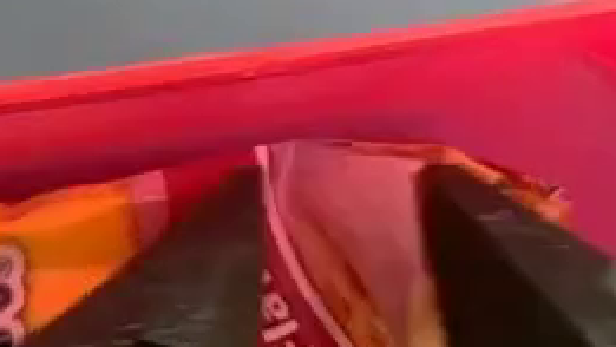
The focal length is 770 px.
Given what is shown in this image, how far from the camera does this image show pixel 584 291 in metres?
0.07

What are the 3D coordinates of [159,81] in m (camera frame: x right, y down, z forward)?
(-0.013, -0.008, 0.068)

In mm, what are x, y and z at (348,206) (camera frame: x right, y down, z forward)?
(5, 4, 98)

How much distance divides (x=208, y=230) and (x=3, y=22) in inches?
2.55

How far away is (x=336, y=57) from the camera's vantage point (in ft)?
0.24

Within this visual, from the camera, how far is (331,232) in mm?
97

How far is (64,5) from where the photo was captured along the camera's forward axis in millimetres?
127

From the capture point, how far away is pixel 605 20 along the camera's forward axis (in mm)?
81

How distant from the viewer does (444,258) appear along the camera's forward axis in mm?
98

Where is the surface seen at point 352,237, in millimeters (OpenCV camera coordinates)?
(5, 8, 98)

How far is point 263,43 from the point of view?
13.7cm

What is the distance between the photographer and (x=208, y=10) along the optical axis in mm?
134

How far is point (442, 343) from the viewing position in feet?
0.32
